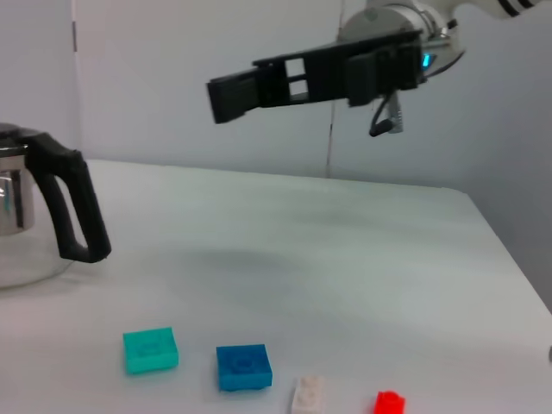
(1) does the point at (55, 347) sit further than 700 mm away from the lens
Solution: No.
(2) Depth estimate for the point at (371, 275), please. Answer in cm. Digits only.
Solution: 48
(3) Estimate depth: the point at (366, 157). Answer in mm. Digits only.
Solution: 799
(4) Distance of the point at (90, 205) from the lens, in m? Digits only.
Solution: 0.42
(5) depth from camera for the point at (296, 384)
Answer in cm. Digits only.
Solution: 33
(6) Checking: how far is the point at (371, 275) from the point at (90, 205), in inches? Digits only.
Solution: 10
